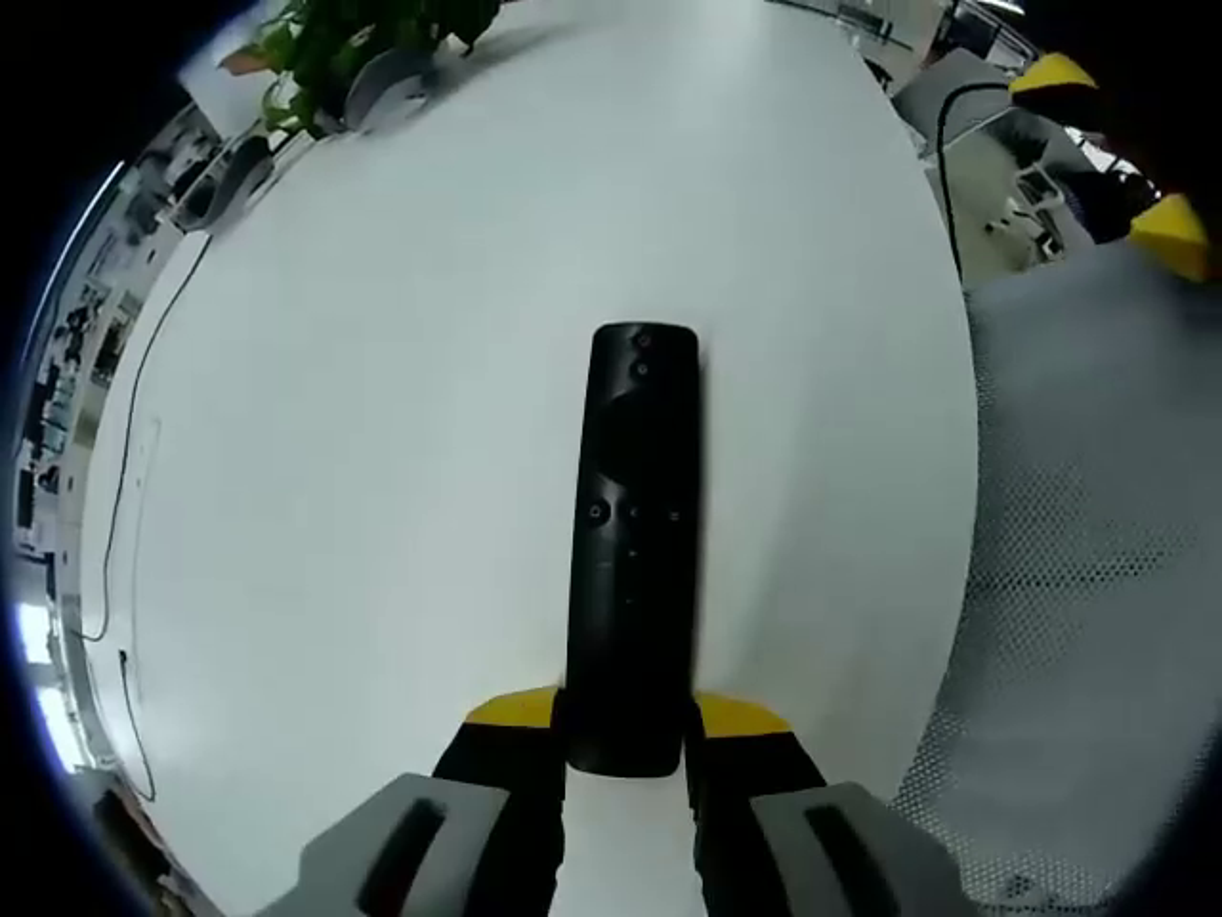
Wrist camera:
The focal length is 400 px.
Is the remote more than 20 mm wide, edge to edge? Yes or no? Yes
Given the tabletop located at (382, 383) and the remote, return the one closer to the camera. The remote
